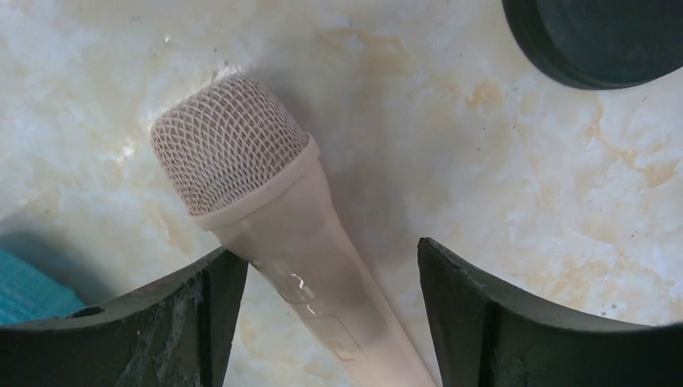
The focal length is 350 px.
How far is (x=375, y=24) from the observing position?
134mm

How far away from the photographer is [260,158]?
4.20 inches

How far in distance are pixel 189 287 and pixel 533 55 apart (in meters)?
0.155

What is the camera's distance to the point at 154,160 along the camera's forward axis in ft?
0.448

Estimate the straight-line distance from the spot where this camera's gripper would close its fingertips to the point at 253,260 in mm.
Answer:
38

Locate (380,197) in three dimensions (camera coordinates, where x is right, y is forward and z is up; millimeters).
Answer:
(18, 158, -1)

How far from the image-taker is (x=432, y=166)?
15.7 cm

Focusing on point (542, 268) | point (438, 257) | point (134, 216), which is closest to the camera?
point (438, 257)

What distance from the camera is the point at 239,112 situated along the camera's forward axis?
0.350 ft

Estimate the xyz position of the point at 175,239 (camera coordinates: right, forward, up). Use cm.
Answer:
(-7.1, 14.9, -1.8)

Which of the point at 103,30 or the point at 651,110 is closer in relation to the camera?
the point at 103,30

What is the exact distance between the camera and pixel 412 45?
0.138m

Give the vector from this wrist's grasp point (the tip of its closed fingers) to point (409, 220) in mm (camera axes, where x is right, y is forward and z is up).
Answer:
(36, 15, 9)

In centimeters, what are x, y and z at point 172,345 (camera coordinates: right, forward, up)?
(-3.9, 8.0, -3.5)

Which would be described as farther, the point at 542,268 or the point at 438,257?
the point at 542,268

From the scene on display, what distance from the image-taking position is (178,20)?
123mm

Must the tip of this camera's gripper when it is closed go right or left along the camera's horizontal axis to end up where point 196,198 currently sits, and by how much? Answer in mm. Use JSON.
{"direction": "left", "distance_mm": 42}

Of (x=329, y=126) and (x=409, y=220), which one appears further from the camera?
(x=409, y=220)

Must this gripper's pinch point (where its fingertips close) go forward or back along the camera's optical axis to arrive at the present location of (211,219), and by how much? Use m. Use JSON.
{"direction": "back", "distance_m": 0.039}

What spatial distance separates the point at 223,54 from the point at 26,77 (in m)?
0.068

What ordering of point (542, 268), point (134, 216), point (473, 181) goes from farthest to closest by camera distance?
1. point (542, 268)
2. point (473, 181)
3. point (134, 216)

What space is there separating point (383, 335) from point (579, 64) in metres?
0.140

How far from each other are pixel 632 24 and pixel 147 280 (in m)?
0.225

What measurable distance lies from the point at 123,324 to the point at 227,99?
2.72 inches

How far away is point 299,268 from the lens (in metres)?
0.126

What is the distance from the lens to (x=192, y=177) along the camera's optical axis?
108mm
